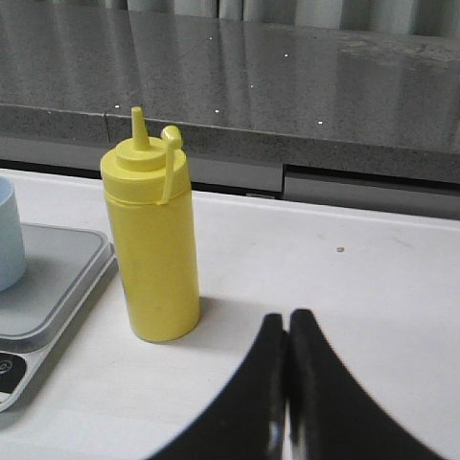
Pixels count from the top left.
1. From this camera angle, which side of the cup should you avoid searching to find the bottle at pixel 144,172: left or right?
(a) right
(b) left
(b) left
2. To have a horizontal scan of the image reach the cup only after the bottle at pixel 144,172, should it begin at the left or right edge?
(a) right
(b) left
(a) right
